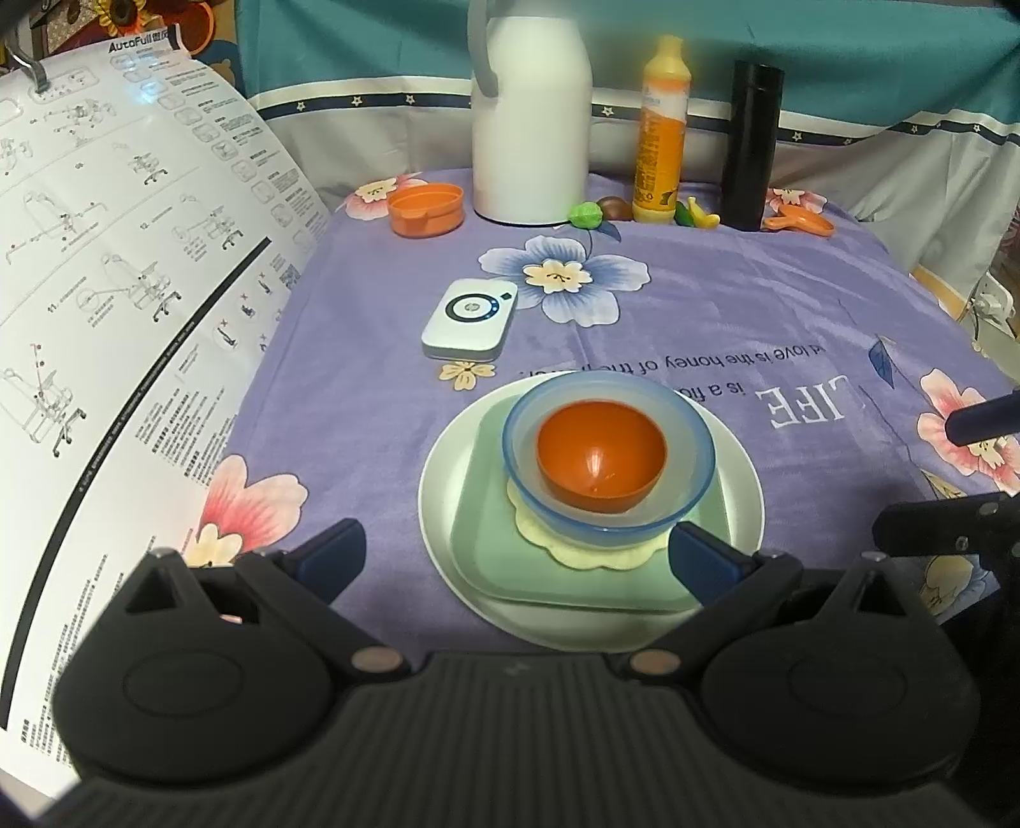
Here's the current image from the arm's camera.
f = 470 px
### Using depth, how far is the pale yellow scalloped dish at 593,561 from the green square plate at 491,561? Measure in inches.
Close to 2.0 inches.

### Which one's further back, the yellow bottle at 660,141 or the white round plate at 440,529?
It's the yellow bottle.

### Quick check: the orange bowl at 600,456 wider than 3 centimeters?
yes

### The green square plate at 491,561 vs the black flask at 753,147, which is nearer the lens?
That's the green square plate.

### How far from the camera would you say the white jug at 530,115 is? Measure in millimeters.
The depth is 443 millimeters.

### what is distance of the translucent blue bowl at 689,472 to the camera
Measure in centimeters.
That's 21.7 centimeters.

